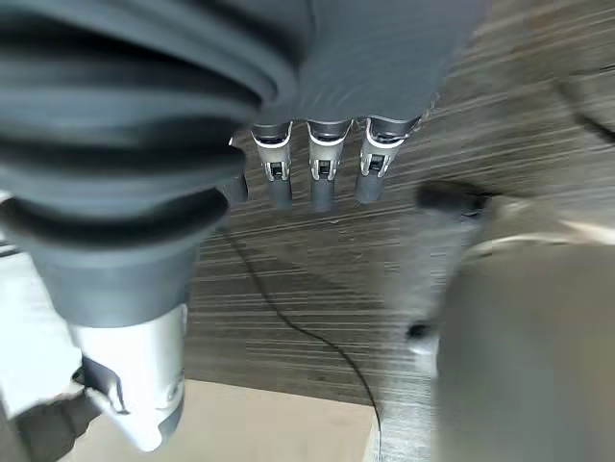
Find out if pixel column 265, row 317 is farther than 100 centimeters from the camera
No.

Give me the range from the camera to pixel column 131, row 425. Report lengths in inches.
Close to 4.0 inches.

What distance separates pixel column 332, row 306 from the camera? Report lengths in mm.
It's 765 millimeters away.

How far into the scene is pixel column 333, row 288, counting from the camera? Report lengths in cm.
Maybe 74.8 centimeters.

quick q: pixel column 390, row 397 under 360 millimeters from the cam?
No.

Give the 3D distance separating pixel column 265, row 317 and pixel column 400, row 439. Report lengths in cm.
About 48.4 centimeters apart.

